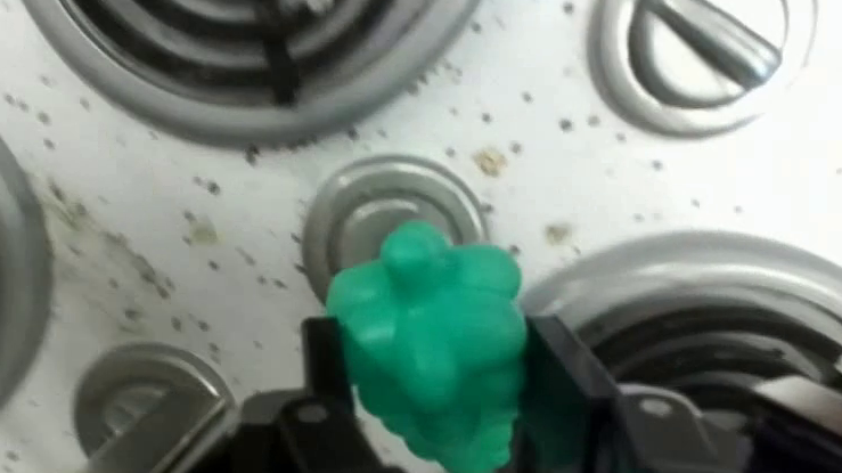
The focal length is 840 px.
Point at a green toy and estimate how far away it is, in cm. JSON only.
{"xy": [427, 323], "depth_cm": 15.7}
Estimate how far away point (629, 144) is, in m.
0.223
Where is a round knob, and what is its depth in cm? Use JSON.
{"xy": [382, 201], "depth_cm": 23.0}
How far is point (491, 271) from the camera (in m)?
0.163
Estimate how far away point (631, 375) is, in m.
0.228
